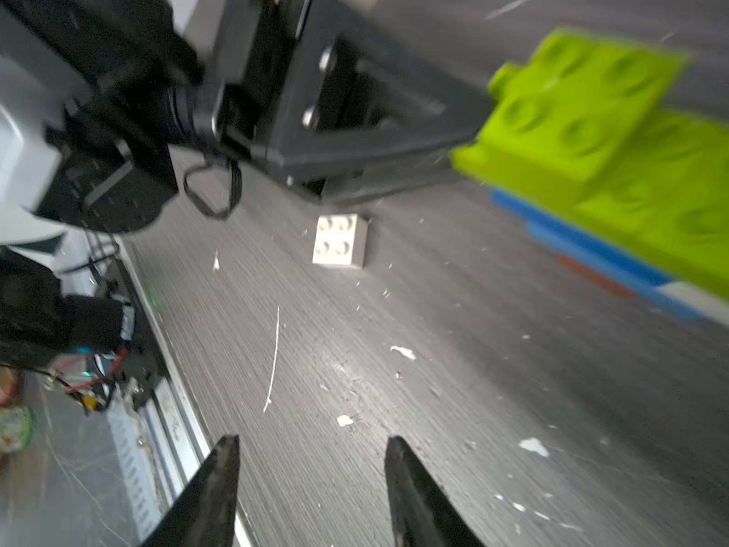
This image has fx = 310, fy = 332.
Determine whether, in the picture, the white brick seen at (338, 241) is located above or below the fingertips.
Above.
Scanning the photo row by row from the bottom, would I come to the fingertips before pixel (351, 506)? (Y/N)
N.
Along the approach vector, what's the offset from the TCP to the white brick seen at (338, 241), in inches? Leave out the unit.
5.4
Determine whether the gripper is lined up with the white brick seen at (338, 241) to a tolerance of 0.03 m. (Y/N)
Y.
